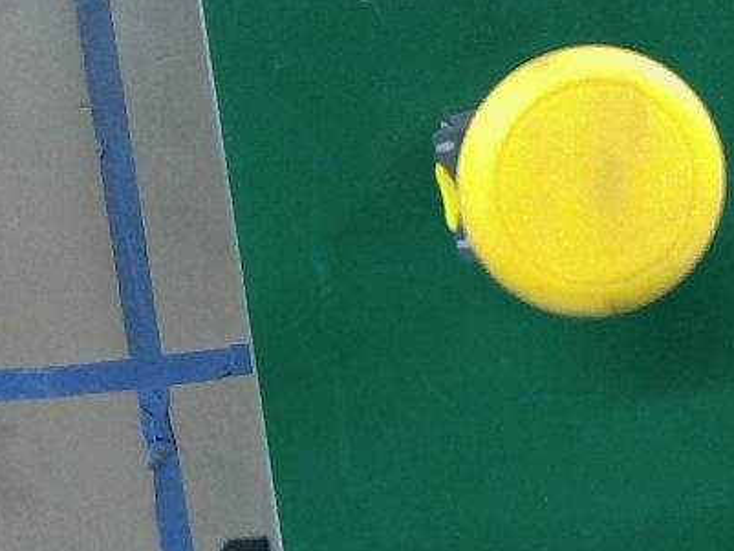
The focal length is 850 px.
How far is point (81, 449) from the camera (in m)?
0.268
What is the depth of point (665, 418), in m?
0.199
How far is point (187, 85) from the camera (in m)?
0.255
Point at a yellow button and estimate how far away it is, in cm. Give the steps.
Location: (592, 158)
Endpoints: (591, 46), (591, 315)
Span in the image = 315 - 46 = 269 px
Real span ≈ 4.4 cm
Depth = focal length · real span / span in the image = 850 · 4.4 / 269 = 13.9 cm
